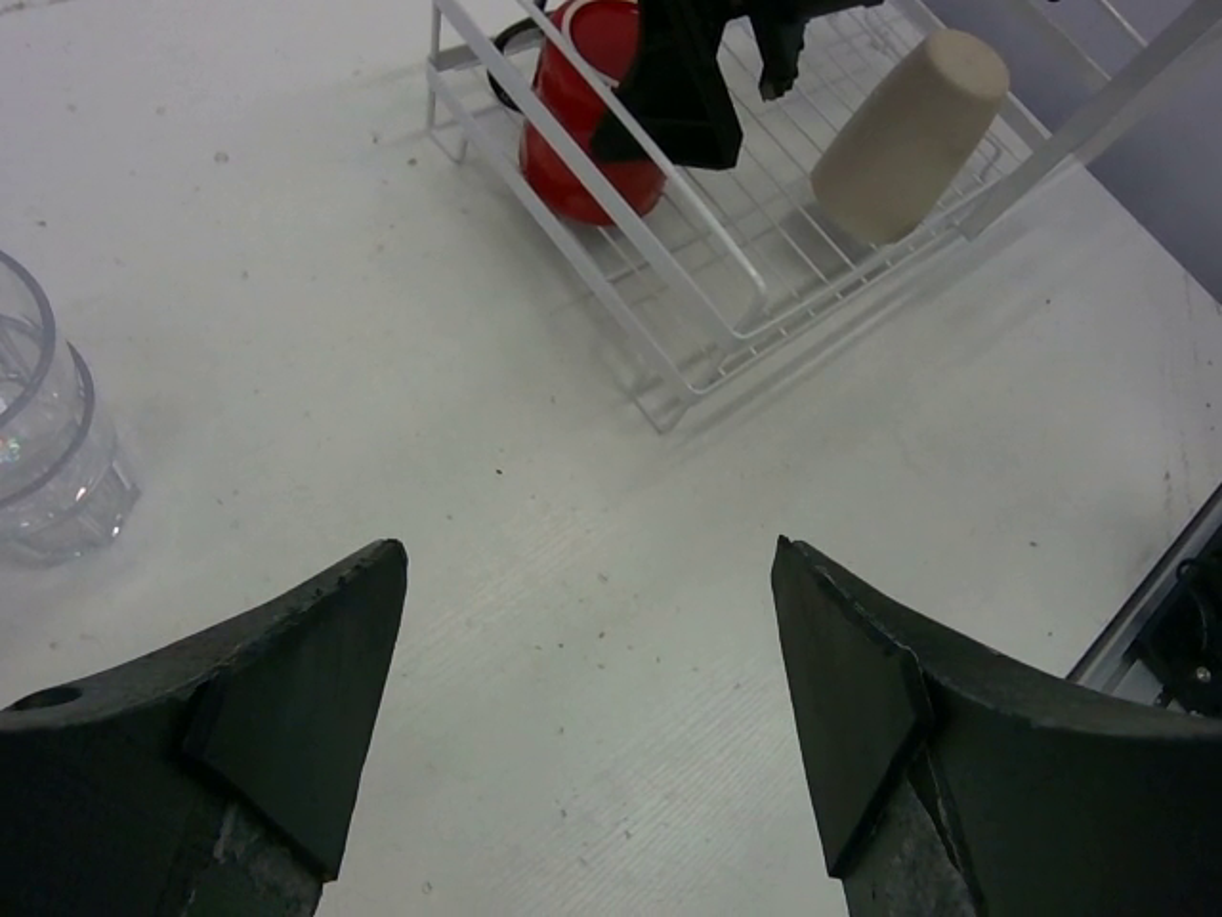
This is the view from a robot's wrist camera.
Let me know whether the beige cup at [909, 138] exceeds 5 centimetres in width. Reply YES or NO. YES
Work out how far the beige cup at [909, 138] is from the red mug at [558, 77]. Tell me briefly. Approximately 20.1 centimetres.
